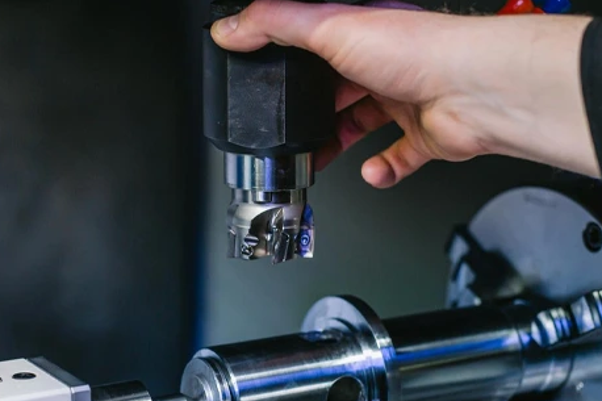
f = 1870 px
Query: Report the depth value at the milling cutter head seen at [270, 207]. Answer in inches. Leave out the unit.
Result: 29
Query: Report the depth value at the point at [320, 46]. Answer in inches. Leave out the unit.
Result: 28
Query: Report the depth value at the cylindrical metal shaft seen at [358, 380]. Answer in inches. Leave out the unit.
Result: 31
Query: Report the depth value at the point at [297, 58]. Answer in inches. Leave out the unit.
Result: 28
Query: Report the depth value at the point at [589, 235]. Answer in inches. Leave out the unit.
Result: 34
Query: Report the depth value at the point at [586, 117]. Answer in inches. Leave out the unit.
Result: 27
